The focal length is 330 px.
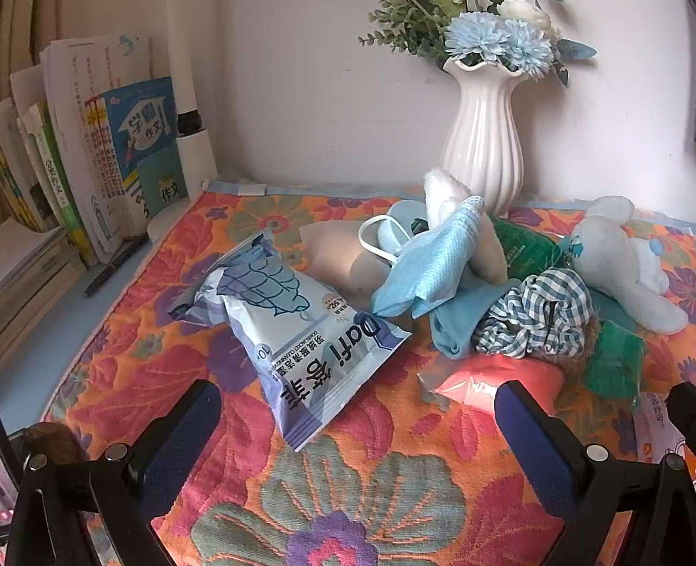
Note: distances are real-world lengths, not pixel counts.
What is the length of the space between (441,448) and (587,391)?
96 mm

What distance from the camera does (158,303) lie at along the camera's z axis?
239mm

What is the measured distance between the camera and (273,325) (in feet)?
0.507

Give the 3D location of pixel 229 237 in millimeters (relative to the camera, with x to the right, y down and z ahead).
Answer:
(-121, -47, 316)

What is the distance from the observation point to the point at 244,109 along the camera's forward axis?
1.273ft

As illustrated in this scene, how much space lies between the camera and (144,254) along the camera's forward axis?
33.7cm

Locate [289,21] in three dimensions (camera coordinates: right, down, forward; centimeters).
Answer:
(-7.6, -33.2, 31.4)

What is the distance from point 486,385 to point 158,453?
134 millimetres

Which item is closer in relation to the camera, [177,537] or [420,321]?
[177,537]

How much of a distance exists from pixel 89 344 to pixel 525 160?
52.8 centimetres

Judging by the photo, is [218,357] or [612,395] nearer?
[612,395]

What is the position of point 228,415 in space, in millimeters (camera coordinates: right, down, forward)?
(-66, 72, 161)

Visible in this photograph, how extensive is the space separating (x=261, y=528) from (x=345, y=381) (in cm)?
8.5

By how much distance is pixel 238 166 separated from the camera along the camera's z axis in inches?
17.10

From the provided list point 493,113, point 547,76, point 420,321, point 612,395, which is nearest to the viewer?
point 612,395

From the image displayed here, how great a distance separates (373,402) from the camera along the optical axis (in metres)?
0.165

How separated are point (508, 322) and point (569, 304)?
0.106 ft

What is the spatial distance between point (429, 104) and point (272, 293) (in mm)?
329

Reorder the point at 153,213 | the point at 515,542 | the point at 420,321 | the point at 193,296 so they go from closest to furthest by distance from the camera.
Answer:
the point at 515,542, the point at 193,296, the point at 420,321, the point at 153,213

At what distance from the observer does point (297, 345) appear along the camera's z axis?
153 mm

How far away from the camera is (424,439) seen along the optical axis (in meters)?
0.145

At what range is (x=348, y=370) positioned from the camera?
6.40 inches

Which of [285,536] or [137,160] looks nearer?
[285,536]
